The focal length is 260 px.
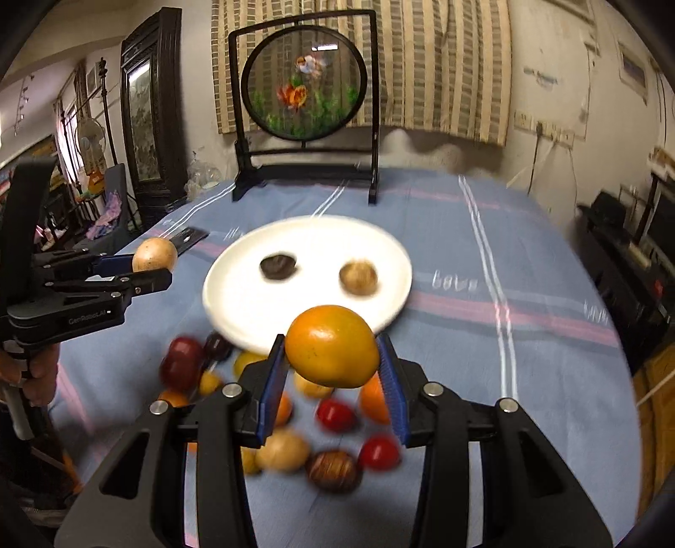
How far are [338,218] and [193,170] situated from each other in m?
1.523

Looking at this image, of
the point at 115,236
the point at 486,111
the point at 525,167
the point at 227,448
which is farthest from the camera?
the point at 115,236

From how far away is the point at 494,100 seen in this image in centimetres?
69.9

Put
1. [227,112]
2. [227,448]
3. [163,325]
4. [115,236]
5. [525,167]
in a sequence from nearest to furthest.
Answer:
[227,448]
[163,325]
[525,167]
[227,112]
[115,236]

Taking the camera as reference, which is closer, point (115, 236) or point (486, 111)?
point (486, 111)

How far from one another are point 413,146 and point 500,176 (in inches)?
17.20

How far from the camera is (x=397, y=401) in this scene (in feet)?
0.244

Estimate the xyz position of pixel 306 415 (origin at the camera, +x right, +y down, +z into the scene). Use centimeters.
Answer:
(-2.4, 12.1, 20.0)

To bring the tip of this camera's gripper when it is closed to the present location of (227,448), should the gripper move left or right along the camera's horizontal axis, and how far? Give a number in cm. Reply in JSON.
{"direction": "left", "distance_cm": 2.7}

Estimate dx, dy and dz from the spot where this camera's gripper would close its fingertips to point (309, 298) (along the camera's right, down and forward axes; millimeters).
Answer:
(-31, -9, 180)

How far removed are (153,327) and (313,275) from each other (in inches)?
9.12

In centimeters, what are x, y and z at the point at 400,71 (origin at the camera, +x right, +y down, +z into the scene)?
(28.1, -86.3, 82.1)

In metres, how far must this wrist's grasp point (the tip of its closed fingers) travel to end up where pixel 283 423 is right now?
0.111

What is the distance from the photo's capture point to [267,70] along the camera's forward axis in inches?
17.63

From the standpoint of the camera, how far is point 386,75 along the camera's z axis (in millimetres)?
848

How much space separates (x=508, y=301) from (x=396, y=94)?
3.365 ft

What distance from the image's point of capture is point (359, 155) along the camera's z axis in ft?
3.734

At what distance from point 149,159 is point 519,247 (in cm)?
196.0

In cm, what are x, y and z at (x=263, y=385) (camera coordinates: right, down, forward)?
(-2.4, 3.7, 7.9)

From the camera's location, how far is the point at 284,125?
53.6 centimetres

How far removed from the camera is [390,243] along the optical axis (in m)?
0.346

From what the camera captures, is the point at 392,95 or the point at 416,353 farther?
the point at 392,95

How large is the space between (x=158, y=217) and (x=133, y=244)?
4.683ft

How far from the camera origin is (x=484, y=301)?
0.283 meters

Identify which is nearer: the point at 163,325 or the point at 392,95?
the point at 163,325

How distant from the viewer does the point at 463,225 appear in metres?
0.427

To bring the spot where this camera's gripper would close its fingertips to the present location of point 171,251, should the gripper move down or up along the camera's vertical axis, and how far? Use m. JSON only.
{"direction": "up", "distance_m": 0.056}
